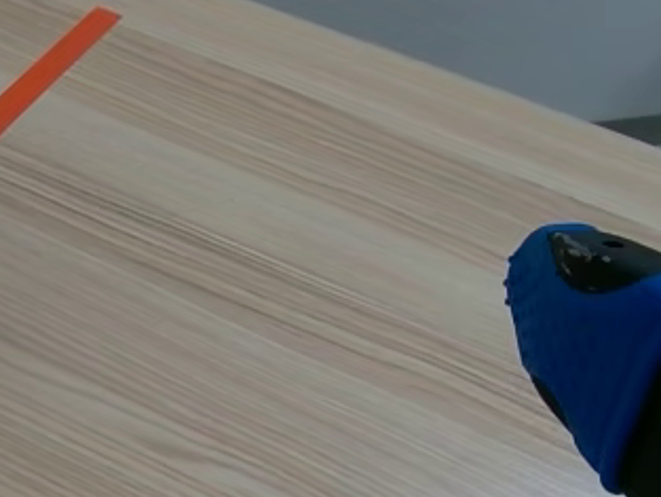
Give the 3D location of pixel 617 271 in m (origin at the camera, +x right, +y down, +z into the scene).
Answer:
(0.032, 0.003, 0.097)

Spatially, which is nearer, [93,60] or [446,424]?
[446,424]

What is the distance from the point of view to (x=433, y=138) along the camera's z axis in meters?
0.505

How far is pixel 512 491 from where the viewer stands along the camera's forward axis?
1.223 ft

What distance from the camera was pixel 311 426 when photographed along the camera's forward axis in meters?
0.372

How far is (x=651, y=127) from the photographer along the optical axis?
62.50 inches

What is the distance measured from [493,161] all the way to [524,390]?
152 mm

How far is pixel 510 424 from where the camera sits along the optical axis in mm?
394

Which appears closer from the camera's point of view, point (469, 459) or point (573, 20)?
point (469, 459)

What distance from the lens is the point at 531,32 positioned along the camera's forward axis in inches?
52.86

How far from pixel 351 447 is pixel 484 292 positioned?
0.387 ft

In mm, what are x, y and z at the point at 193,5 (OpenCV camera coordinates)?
(-93, -164, 546)

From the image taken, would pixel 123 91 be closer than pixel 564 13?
Yes

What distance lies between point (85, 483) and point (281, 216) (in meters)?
0.175

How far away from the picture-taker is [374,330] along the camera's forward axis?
1.350ft

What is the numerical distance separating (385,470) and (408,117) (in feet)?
0.759

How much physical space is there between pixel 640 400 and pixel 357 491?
0.911 feet

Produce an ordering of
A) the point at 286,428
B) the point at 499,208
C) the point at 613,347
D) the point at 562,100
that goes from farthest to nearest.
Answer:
the point at 562,100 → the point at 499,208 → the point at 286,428 → the point at 613,347

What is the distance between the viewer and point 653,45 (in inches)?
56.66

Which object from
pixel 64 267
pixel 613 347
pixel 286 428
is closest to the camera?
pixel 613 347

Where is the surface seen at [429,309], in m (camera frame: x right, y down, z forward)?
(0.049, 0.031, 0.426)

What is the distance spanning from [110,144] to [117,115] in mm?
25

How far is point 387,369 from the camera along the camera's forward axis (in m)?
0.399
